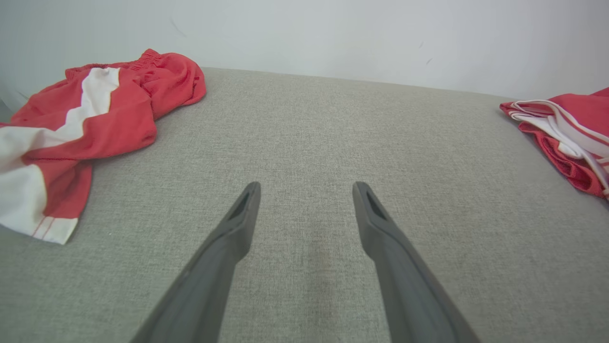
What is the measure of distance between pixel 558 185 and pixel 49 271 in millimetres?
414

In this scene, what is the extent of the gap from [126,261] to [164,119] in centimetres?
15.2

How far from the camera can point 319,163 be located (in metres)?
0.207

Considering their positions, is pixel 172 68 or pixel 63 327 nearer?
pixel 63 327

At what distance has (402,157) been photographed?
222mm

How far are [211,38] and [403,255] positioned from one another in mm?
578

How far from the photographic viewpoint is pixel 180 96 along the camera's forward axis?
255 millimetres

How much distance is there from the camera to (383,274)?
0.070m

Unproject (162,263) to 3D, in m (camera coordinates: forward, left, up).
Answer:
(0.141, 0.086, -0.061)

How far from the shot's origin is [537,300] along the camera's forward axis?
14.2cm

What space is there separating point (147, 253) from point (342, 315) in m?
0.125

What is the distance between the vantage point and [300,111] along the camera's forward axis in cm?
27.1

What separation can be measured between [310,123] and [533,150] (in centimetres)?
25.4

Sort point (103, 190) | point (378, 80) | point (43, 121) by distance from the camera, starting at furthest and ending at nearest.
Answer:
point (378, 80) → point (43, 121) → point (103, 190)

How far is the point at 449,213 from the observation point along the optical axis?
0.180 m

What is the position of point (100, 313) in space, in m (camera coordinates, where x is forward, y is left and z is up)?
(0.122, 0.111, -0.082)

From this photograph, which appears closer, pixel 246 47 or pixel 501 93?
pixel 246 47

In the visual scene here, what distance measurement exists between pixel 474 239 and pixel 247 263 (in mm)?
162

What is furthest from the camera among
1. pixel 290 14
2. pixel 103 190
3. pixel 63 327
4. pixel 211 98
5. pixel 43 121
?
pixel 290 14

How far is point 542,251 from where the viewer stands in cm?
16.4

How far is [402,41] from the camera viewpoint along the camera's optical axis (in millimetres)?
521

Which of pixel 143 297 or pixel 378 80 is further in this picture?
pixel 378 80

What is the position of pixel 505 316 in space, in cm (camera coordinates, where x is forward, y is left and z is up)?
(13.5, -12.5, -9.4)
